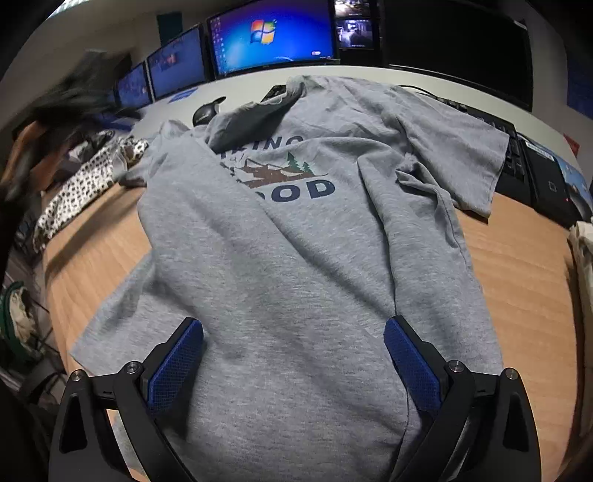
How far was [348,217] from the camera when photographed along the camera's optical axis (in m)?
0.170

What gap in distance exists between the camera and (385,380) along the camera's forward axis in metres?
0.086

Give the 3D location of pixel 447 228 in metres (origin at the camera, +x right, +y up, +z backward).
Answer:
(0.115, 0.018, -0.144)

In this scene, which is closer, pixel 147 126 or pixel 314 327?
pixel 314 327

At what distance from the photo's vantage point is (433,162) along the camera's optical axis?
0.196 metres

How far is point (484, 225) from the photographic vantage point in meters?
0.154

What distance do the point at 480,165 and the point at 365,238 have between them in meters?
0.206

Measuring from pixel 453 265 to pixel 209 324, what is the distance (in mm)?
151

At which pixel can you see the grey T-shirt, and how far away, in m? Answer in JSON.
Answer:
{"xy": [296, 237], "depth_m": 0.156}

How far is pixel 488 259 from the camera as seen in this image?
0.132 metres

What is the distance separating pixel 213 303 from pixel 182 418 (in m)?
0.068

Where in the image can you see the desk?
[519,267]

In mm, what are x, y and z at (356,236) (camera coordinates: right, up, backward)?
(44, 12, -156)

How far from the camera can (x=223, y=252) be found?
13.7 centimetres

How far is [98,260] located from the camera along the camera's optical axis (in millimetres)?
198

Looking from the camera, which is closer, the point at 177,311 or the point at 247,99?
the point at 177,311

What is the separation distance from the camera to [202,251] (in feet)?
0.456

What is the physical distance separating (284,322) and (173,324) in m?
0.074

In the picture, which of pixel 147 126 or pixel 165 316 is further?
pixel 147 126
